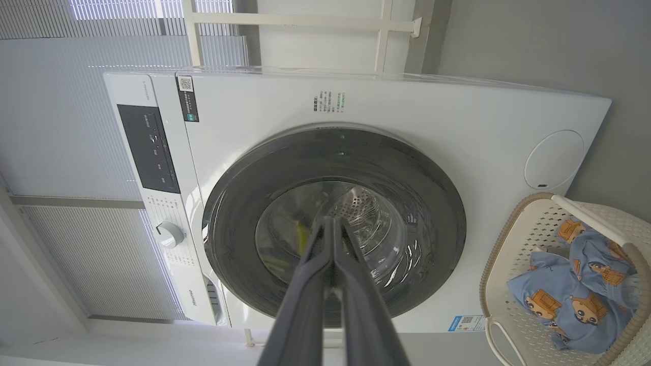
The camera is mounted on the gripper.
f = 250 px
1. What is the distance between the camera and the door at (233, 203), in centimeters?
40.2
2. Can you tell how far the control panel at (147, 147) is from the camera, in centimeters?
40.7
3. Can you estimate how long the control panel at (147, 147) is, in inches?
5.8
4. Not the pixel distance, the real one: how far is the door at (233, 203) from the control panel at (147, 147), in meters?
0.171
